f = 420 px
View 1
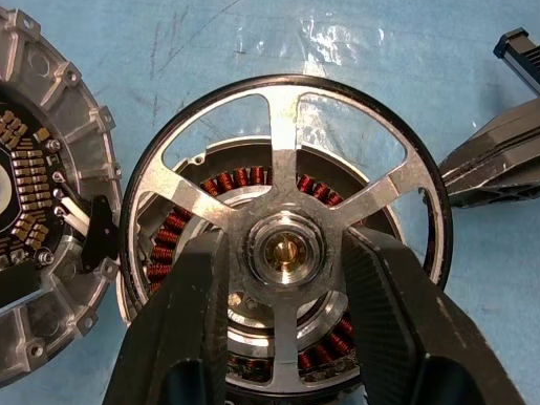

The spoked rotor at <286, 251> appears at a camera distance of 10.0 centimeters.
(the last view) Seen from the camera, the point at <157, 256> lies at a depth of 12.2 centimeters.
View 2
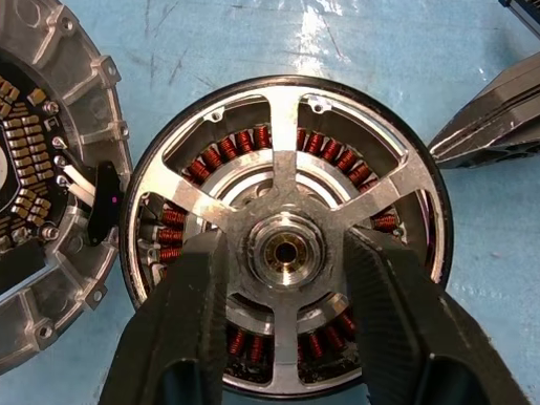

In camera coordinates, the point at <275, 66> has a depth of 20.4 centimeters.
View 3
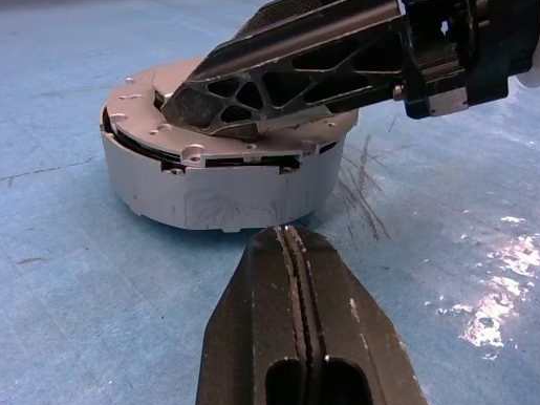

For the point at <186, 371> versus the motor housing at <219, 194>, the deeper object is the motor housing at <219, 194>.
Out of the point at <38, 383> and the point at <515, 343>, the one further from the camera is the point at <515, 343>.
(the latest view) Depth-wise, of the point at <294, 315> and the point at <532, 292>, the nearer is the point at <294, 315>.
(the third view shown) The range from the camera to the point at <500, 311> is 13.5 centimeters.
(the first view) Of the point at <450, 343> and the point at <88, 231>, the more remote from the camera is the point at <88, 231>.
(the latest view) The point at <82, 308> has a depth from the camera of 12.0 centimeters.
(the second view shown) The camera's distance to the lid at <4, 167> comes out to 10.5 centimeters.
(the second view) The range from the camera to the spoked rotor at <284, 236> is 10.7 centimeters.
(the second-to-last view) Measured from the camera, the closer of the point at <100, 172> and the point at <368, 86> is the point at <100, 172>.
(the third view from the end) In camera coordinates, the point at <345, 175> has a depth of 13.6 centimeters.
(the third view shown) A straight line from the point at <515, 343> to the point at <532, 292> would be 2.7 centimeters long.
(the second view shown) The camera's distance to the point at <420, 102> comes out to 19.6 centimeters.
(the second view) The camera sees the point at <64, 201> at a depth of 11.5 centimeters.
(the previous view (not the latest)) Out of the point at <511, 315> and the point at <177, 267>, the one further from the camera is the point at <511, 315>.
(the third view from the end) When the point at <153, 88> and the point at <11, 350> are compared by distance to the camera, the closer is the point at <11, 350>.
